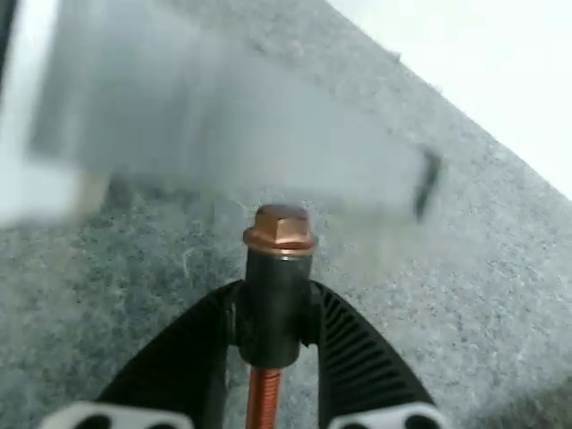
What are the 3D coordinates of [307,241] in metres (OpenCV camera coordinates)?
(0.003, 0.007, 0.111)

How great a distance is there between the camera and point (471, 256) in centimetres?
29.7

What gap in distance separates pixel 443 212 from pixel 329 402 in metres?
0.263

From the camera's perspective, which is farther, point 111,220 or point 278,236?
point 111,220

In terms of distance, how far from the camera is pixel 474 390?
0.735 ft

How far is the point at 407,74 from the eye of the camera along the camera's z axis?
0.456 meters

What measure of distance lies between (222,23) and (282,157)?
0.571ft

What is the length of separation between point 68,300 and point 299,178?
15.8 cm

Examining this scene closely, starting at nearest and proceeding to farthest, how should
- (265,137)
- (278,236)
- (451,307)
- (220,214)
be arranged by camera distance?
(278,236) → (220,214) → (451,307) → (265,137)

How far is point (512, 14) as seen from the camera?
1.255 ft

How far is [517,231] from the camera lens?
34.1cm

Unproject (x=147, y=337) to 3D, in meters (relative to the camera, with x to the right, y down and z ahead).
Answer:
(-0.066, 0.054, 0.177)

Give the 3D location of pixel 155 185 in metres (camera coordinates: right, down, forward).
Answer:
(-0.081, -0.017, 0.229)

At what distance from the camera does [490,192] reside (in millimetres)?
365

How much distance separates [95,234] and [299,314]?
131 mm

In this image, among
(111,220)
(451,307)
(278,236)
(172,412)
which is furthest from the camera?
(451,307)

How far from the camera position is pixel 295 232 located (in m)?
0.109

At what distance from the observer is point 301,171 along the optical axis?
0.935 ft

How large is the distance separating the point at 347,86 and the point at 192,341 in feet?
1.112

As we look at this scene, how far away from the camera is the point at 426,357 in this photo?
0.226 meters

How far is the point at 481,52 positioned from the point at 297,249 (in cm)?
39.7

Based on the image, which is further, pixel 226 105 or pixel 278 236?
pixel 226 105

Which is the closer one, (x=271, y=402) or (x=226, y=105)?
(x=271, y=402)
